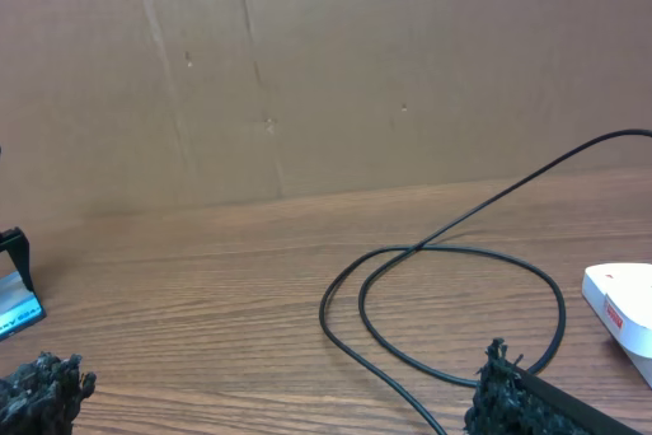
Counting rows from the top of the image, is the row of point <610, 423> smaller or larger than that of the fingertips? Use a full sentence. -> The row number is larger for point <610, 423>.
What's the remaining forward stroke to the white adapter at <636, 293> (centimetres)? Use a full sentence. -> For the fingertips to be even with the white adapter at <636, 293>, the arm must advance 15.7 centimetres.
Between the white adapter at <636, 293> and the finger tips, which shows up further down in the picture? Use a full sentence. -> The finger tips are further down in the picture.
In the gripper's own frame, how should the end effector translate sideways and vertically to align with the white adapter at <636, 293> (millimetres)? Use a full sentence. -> The sideways and vertical offset from the gripper's axis to the white adapter at <636, 293> is 233 millimetres right and 80 millimetres down.
